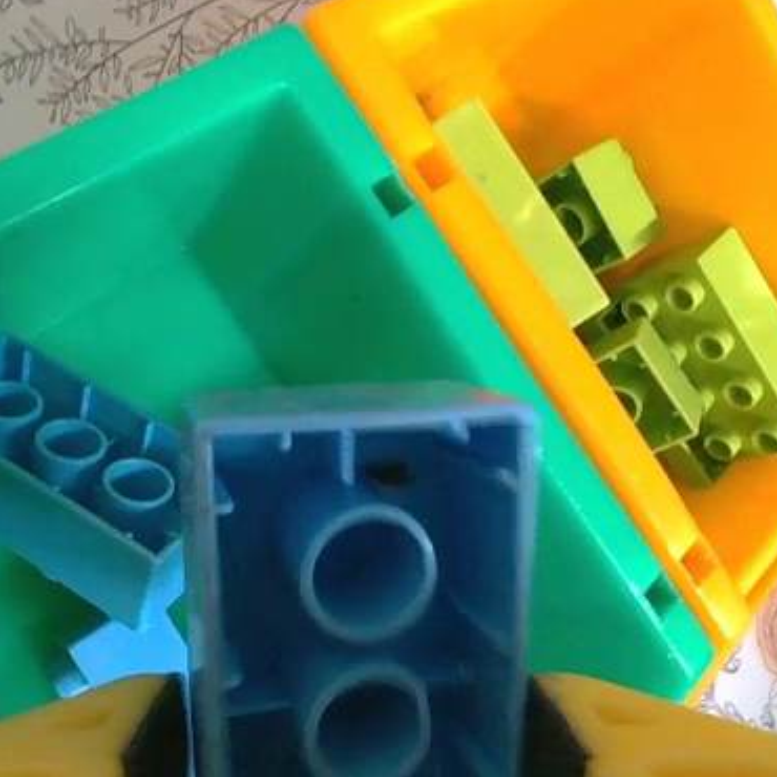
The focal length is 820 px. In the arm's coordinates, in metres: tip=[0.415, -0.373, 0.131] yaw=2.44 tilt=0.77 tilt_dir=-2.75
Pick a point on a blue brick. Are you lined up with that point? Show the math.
Blue brick: at (364, 601)
Spot straight below the gripper: (354, 712)
Offset right in the image ≈ -0.002 m
Offset up in the image ≈ 0.013 m
Image right, in the arm's axes = (cos(yaw), sin(yaw)) = (cos(2.44), sin(2.44)) = (-0.764, 0.645)
Image up, in the arm's axes = (-sin(yaw), cos(yaw)) = (-0.645, -0.764)
Move = offset right × image right + offset up × image up = -0.002 × (-0.764, 0.645) + 0.013 × (-0.645, -0.764) = (-0.007, -0.011) m
New position = tip + move = (0.415, -0.373) + (-0.007, -0.011) = (0.408, -0.384) m
Distance to move = √((-0.007)² + (-0.011)²) = 0.013 m
Lined up (within 0.02 m)? 0.013 < 0.02, so yes
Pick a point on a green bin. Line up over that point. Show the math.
Green bin: at (206, 202)
Spot straight below the gripper: (354, 712)
Offset right in the image ≈ -0.001 m
Offset up in the image ≈ 0.094 m
Image right, in the arm's axes = (cos(yaw), sin(yaw)) = (cos(2.44), sin(2.44)) = (-0.764, 0.645)
Image up, in the arm's axes = (-sin(yaw), cos(yaw)) = (-0.645, -0.764)
Move = offset right × image right + offset up × image up = -0.001 × (-0.764, 0.645) + 0.094 × (-0.645, -0.764) = (-0.060, -0.072) m
New position = tip + move = (0.415, -0.373) + (-0.060, -0.072) = (0.355, -0.445) m
Distance to move = √((-0.060)² + (-0.072)²) = 0.094 m
Lined up to begin with (within 0.02 m)? 0.094 ≥ 0.02, so no
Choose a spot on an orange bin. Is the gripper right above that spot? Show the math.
Orange bin: at (668, 55)
Spot straight below the gripper: (354, 712)
Offset right in the image ≈ 0.112 m
Offset up in the image ≈ 0.147 m
Image right, in the arm's axes = (cos(yaw), sin(yaw)) = (cos(2.44), sin(2.44)) = (-0.764, 0.645)
Image up, in the arm's axes = (-sin(yaw), cos(yaw)) = (-0.645, -0.764)
Move = offset right × image right + offset up × image up = 0.112 × (-0.764, 0.645) + 0.147 × (-0.645, -0.764) = (-0.180, -0.040) m
New position = tip + move = (0.415, -0.373) + (-0.180, -0.040) = (0.235, -0.413) m
Distance to move = √((-0.180)² + (-0.040)²) = 0.184 m
Lined up (within 0.02 m)? 0.184 ≥ 0.02, so no
